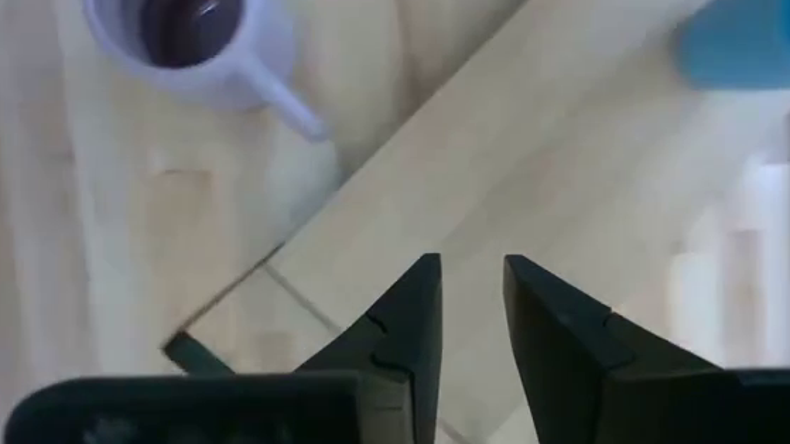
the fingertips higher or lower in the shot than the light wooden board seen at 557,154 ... lower
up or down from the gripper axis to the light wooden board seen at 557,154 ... down
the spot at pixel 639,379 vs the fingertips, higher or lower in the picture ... lower
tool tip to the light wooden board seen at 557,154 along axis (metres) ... 0.21
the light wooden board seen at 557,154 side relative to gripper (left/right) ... right
